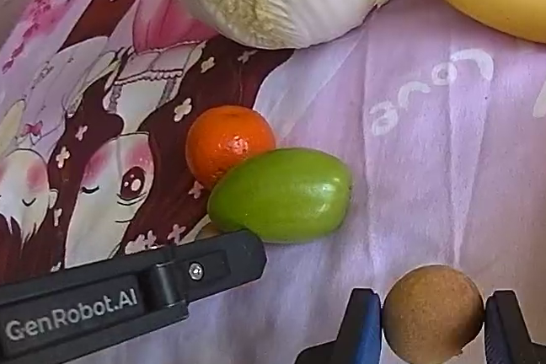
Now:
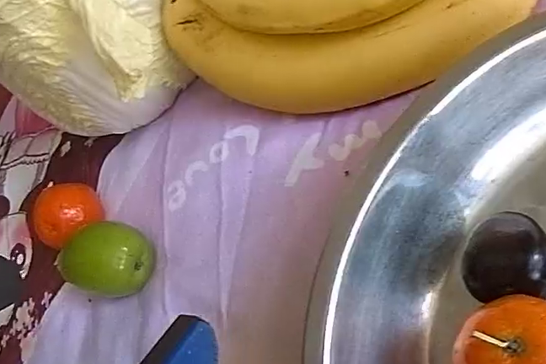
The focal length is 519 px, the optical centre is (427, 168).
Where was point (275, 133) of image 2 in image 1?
[514, 61]
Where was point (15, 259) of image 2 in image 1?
[129, 184]
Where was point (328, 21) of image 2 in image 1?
out of view
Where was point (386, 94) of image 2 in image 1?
out of view
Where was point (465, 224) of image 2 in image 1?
out of view
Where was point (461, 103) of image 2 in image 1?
out of view
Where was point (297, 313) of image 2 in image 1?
out of view
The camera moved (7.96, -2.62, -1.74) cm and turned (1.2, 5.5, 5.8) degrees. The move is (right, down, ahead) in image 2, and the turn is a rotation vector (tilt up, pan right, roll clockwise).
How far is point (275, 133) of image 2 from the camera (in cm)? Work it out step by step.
Match in image 1: (514, 61)
Lens distortion: small
Without the rotation = (514, 61) rotated by (-1.2, -5.5, -5.8) degrees = (453, 68)
Disparity in x = 453 - 275 = 178 px
Pixels from centre = 453 - 427 = 26 px
Depth = (focal length · move right - pixels from centre · move ahead) / disparity = (519 · 7.96 - 26 · (-1.74)) / 178 = (4131.24 - (-45.24)) / 178 = 4176.48 / 178 = 23.5 cm
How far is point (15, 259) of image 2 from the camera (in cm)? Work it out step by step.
Match in image 1: (129, 184)
Lens distortion: too large to triangulate
Depth ≈ 25.1 cm
